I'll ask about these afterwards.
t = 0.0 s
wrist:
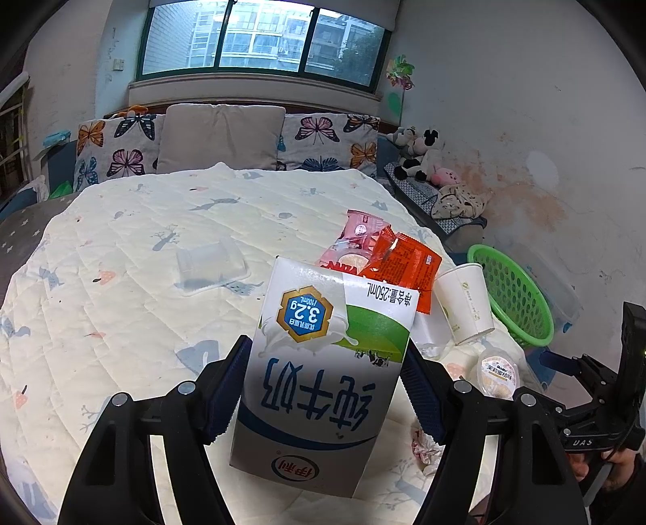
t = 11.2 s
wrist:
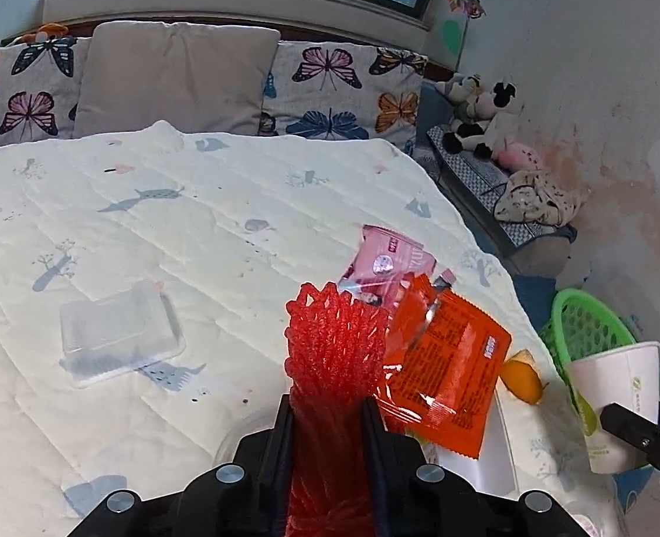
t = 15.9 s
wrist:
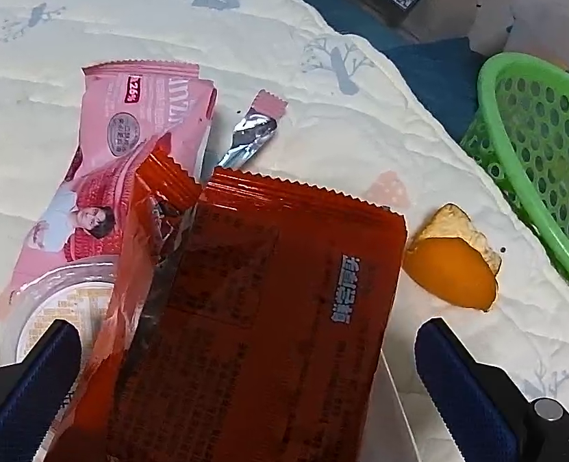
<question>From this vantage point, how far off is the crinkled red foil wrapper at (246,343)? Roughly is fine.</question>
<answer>approx. 102 mm</answer>
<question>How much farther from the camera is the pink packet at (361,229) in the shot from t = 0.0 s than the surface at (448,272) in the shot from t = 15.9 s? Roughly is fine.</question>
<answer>189 mm</answer>
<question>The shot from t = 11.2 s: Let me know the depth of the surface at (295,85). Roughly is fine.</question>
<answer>approx. 1013 mm</answer>
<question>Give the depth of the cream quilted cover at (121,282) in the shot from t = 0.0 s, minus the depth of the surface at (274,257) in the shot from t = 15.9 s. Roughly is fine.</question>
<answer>119 mm</answer>
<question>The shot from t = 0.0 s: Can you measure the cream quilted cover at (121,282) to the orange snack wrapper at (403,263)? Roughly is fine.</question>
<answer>approx. 339 mm</answer>
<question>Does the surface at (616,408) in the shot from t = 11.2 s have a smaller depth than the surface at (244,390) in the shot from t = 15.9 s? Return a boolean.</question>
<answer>false</answer>
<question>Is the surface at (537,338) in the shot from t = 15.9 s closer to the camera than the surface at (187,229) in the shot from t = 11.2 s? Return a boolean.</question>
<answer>true</answer>
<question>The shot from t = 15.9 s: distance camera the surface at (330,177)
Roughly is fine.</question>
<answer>approx. 211 mm</answer>
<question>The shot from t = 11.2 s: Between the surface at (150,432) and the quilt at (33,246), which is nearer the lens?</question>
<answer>the surface at (150,432)</answer>
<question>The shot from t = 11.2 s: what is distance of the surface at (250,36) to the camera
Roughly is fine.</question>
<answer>approx. 907 mm</answer>
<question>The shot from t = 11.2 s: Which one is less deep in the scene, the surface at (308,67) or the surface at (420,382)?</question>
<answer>the surface at (420,382)</answer>
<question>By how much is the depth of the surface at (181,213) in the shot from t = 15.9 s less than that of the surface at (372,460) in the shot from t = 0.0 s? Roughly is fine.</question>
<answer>41 mm</answer>
